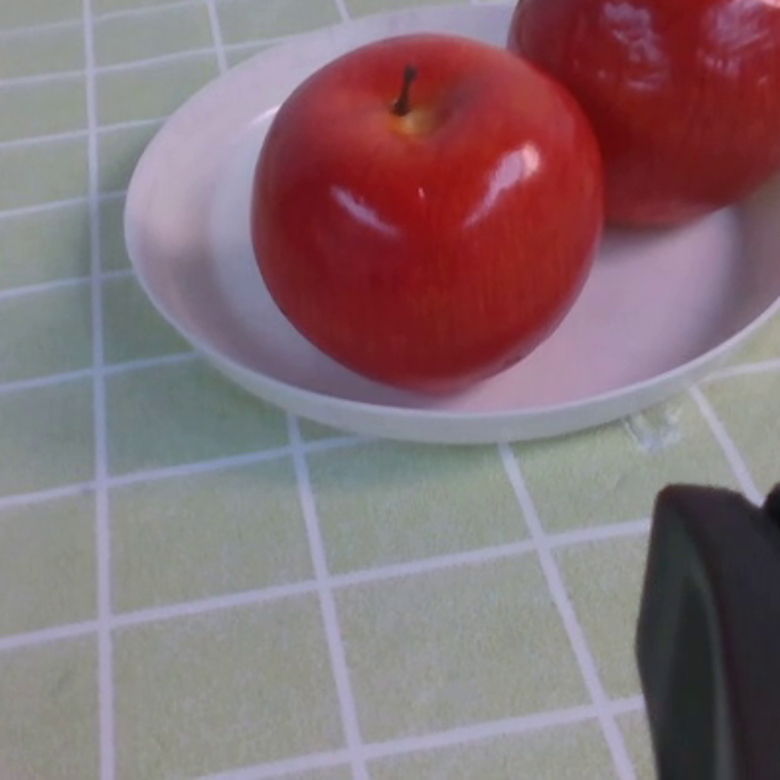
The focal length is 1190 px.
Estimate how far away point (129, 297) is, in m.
0.34
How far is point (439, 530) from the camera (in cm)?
26.8
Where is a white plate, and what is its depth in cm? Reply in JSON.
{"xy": [672, 301], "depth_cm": 31.0}
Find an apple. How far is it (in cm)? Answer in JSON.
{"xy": [425, 226], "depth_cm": 24.4}
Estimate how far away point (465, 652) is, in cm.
24.5
